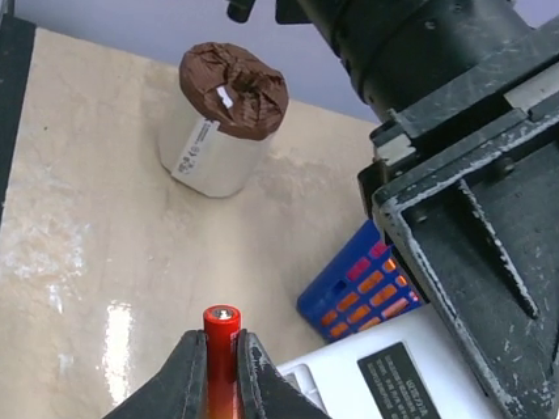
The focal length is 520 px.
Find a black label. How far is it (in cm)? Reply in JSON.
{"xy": [402, 397], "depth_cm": 17.0}
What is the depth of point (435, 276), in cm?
15.9
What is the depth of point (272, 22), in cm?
64.0
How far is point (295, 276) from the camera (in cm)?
57.9
